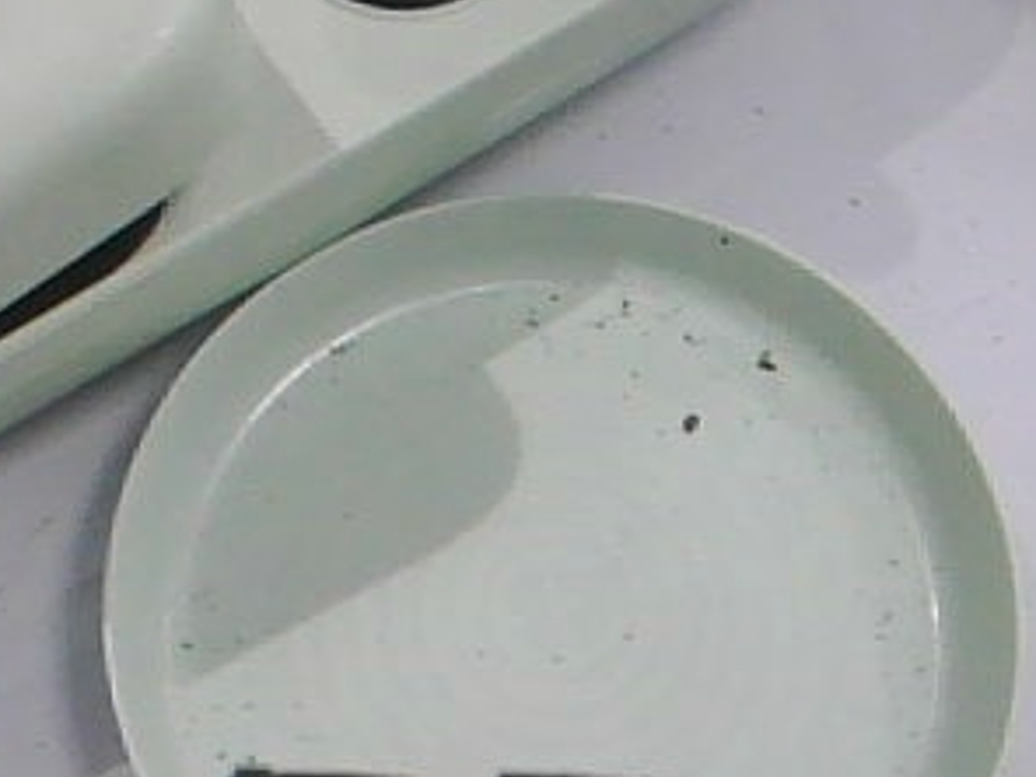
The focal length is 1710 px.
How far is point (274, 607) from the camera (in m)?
0.359
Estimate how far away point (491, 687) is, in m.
0.354
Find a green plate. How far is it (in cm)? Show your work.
Pixel: (544, 484)
Edge pixels: (141, 451), (1012, 674)
Apparent size = sqrt((1012 - 141)**2 + (674 - 451)**2) = 899 px
Actual size ~ 18.3 cm
Distance from the camera = focal length * actual size / apparent size = 1710 * 18.3 / 899 = 34.8 cm
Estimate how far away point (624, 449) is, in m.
0.375
